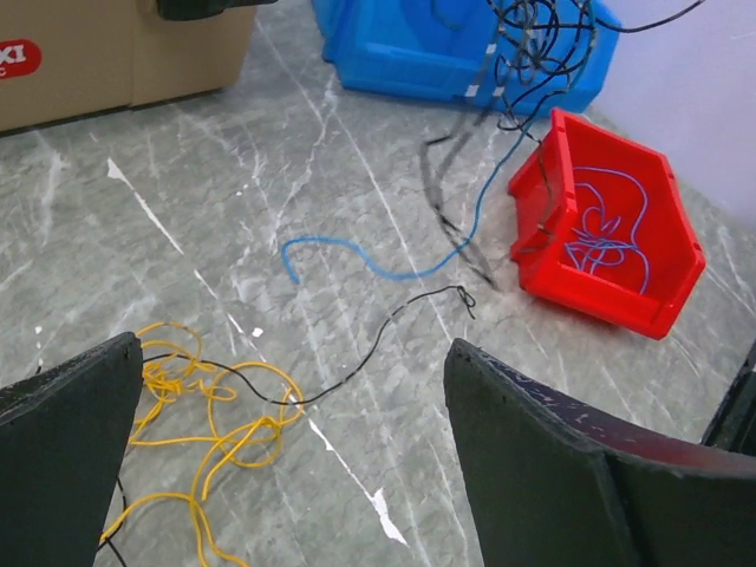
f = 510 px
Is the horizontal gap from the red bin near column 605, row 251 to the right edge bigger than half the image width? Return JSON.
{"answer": "no"}

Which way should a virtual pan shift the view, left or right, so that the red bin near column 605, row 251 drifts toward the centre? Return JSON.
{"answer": "right"}

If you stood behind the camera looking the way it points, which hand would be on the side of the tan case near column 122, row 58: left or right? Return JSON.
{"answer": "left"}

